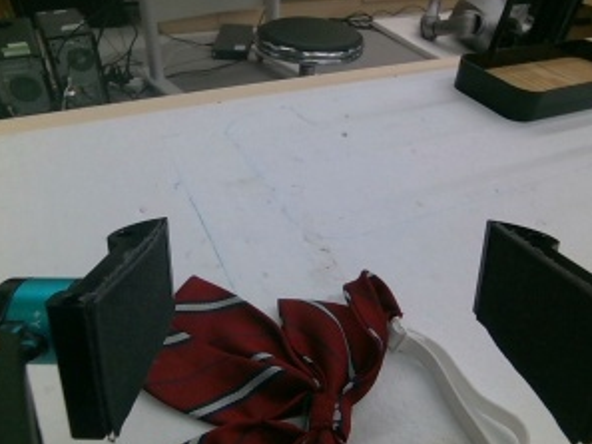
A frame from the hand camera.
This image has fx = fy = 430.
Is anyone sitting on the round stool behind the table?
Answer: No, it's empty
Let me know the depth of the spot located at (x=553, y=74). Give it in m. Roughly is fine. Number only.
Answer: 0.49
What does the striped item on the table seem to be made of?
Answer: Fabric
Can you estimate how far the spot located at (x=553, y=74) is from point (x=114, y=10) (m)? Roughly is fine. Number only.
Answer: 2.52
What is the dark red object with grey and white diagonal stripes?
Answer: A bow tie
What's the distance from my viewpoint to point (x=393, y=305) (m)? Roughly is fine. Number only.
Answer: 0.21
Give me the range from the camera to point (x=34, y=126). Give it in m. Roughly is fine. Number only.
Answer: 0.37
